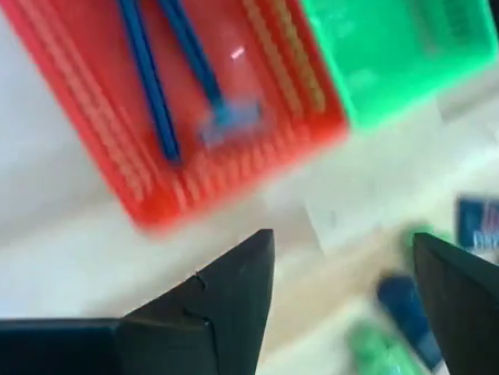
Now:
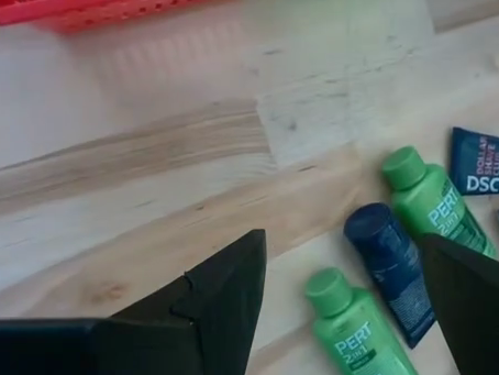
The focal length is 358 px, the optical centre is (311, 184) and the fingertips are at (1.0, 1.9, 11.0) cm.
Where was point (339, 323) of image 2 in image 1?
[376, 365]
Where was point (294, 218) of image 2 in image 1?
[336, 290]
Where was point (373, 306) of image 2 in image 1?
[403, 351]
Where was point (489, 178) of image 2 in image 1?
[492, 234]
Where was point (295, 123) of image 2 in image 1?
[334, 216]
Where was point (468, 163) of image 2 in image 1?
[474, 224]
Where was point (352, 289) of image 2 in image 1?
[385, 339]
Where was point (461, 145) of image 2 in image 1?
[467, 211]
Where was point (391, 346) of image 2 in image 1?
out of view
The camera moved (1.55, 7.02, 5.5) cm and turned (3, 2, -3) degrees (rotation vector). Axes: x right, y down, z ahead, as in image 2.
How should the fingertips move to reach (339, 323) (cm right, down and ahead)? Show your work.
Match in image 1: (376, 365)
Lens distortion: small
Corrected for the turn = (376, 365) rotated by (-3, -2, 3) degrees = (355, 391)
Disparity in y = 391 - 323 = 68 px
Pixels from centre = 391 - 184 = 207 px
Depth = (focal length * move down - pixels from centre * move ahead) / disparity = (358 * 7.02 - 207 * 5.5) / 68 = (2513.16 - 1138.5) / 68 = 1374.66 / 68 = 20.2 cm
Right of the camera = (x - centre x) * depth / focal length = (339 - 311) * 20.2 / 358 = 1.6 cm
Down from the camera = (y - centre y) * depth / focal length = (323 - 184) * 20.2 / 358 = 7.8 cm
From the fingertips = (right, down, depth) - fingertips = (1.6, 7.8, 20.2) - (1.0, 1.9, 11.0) = (0.6, 5.9, 9.2) cm
Between the fingers? no
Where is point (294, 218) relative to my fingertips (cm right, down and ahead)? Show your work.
Match in image 1: (336, 290)
Lens distortion: small
Corrected for the turn = (336, 290) rotated by (-3, -2, 3) degrees = (318, 311)
Disparity in y = 311 - 218 = 93 px
Pixels from centre = 311 - 184 = 127 px
Depth = (focal length * move down - pixels from centre * move ahead) / disparity = (358 * 7.02 - 127 * 5.5) / 93 = (2513.16 - 698.5) / 93 = 1814.66 / 93 = 19.5 cm
Right of the camera = (x - centre x) * depth / focal length = (294 - 311) * 19.5 / 358 = -0.9 cm
Down from the camera = (y - centre y) * depth / focal length = (218 - 184) * 19.5 / 358 = 1.9 cm
From the fingertips = (right, down, depth) - fingertips = (-0.9, 1.9, 19.5) - (1.0, 1.9, 11.0) = (-1.9, 0.0, 8.5) cm
Between the fingers? no
